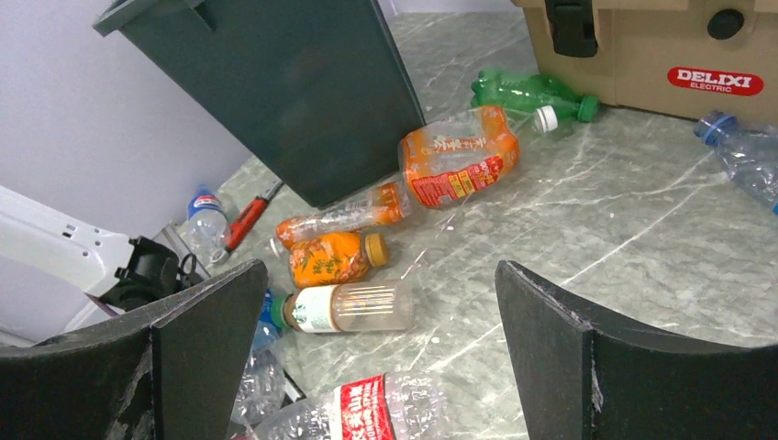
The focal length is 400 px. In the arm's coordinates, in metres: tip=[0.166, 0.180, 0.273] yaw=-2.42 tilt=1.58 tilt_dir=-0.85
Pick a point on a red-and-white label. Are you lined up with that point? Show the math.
Red-and-white label: pixel (744, 84)
Spot straight below the gripper: (522, 428)
Error right in the image ≈ 0.267 m
Error up in the image ≈ 0.249 m
Image right, in the arm's axes = (cos(yaw), sin(yaw)) = (cos(-2.42), sin(-2.42)) = (-0.751, -0.661)
Image up, in the arm's axes = (-sin(yaw), cos(yaw)) = (0.661, -0.751)
Move = error right × image right + error up × image up = 0.267 × (-0.751, -0.661) + 0.249 × (0.661, -0.751) = (-0.036, -0.363) m
Target = tip + move = (0.166, 0.180) + (-0.036, -0.363) = (0.130, -0.183) m
Distance to move = √((-0.036)² + (-0.363)²) = 0.365 m
Lined up (within 0.02 m)? 0.365 ≥ 0.02, so no
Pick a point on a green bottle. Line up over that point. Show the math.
Green bottle: pixel (533, 93)
Spot straight below the gripper: (522, 428)
Error right in the image ≈ 0.098 m
Error up in the image ≈ 0.364 m
Image right, in the arm's axes = (cos(yaw), sin(yaw)) = (cos(-2.42), sin(-2.42)) = (-0.751, -0.661)
Image up, in the arm's axes = (-sin(yaw), cos(yaw)) = (0.661, -0.751)
Move = error right × image right + error up × image up = 0.098 × (-0.751, -0.661) + 0.364 × (0.661, -0.751) = (0.167, -0.338) m
Target = tip + move = (0.166, 0.180) + (0.167, -0.338) = (0.333, -0.158) m
Distance to move = √(0.167² + (-0.338)²) = 0.377 m
Lined up before the move (within 0.02 m)? 0.377 ≥ 0.02, so no
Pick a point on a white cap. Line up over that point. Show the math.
White cap: pixel (547, 123)
Spot straight below the gripper: (522, 428)
Error right in the image ≈ 0.101 m
Error up in the image ≈ 0.315 m
Image right, in the arm's axes = (cos(yaw), sin(yaw)) = (cos(-2.42), sin(-2.42)) = (-0.751, -0.661)
Image up, in the arm's axes = (-sin(yaw), cos(yaw)) = (0.661, -0.751)
Move = error right × image right + error up × image up = 0.101 × (-0.751, -0.661) + 0.315 × (0.661, -0.751) = (0.132, -0.303) m
Target = tip + move = (0.166, 0.180) + (0.132, -0.303) = (0.298, -0.123) m
Distance to move = √(0.132² + (-0.303)²) = 0.331 m
Lined up before the move (within 0.02 m)? 0.331 ≥ 0.02, so no
